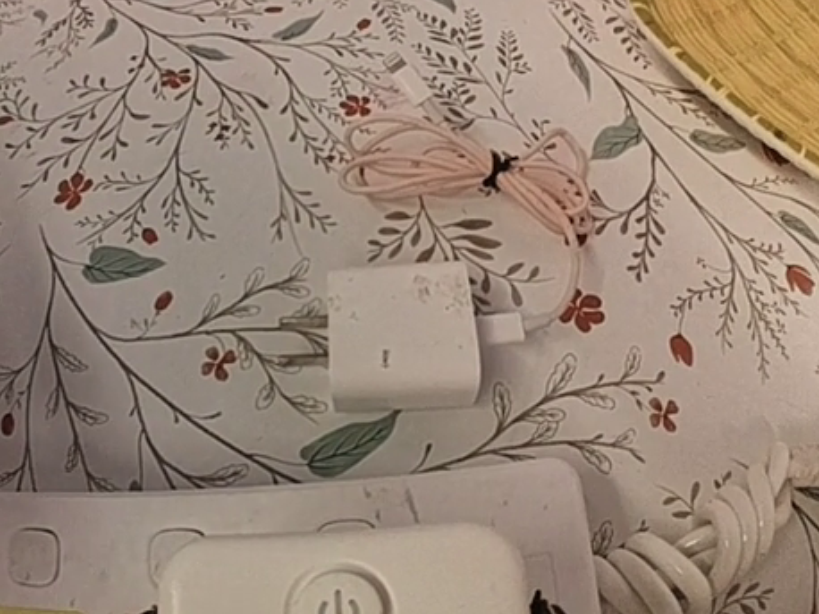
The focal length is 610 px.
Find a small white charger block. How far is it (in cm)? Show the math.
Pixel: (397, 341)
Edge pixels: (329, 341), (477, 333)
Size in pixels = sqrt((477 - 329)^2 + (341 - 333)^2) = 148 px
Actual size: about 4.1 cm
Depth = focal length * actual size / size in pixels = 610 * 4.1 / 148 = 16.9 cm
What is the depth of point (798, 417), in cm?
17.5
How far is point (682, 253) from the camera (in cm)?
20.8
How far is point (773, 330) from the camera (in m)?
0.19
